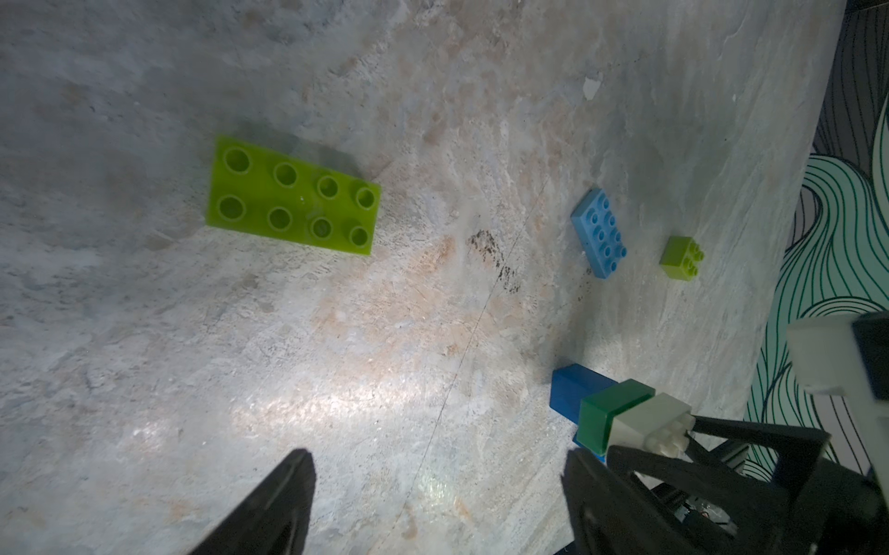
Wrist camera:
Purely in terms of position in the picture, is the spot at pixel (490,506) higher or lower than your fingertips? lower
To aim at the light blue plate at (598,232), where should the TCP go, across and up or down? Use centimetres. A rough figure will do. 12 right and 1 up
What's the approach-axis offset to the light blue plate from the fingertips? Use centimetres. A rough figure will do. 17
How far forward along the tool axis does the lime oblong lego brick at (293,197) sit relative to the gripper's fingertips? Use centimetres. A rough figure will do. 7
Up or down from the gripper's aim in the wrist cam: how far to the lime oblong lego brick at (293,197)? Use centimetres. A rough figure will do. 6 up
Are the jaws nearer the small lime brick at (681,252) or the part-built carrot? part-built carrot
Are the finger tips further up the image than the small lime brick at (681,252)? no
